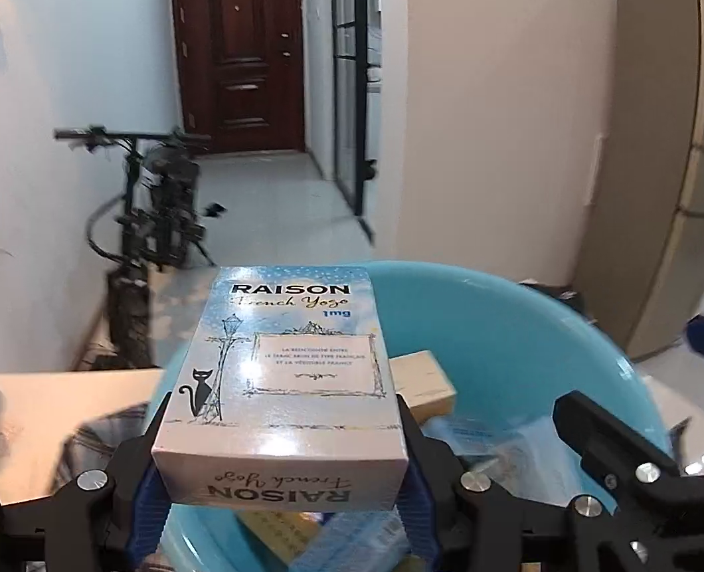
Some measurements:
1. How far is the blue basin near (536, 345) from me, looking through this camera? (in inches) Round it. Use a full sentence.
In this image, the depth of the blue basin near (536, 345) is roughly 11 inches.
2. Given the surface at (435, 476) and the surface at (504, 151), return the one farther from the camera. Use a full sentence.
When the surface at (435, 476) and the surface at (504, 151) are compared by camera distance, the farther is the surface at (504, 151).
3. From the camera's point of view, which is nearer: the pale blue RAISON box near (284, 384) or the surface at (36, 2)? Use a full sentence.
Of the pale blue RAISON box near (284, 384) and the surface at (36, 2), the lower depth value goes to the pale blue RAISON box near (284, 384).
4. what is distance of the surface at (289, 132) to the camera
(in inches) Round it. Use a full sentence.
The image puts the surface at (289, 132) at a depth of 145 inches.
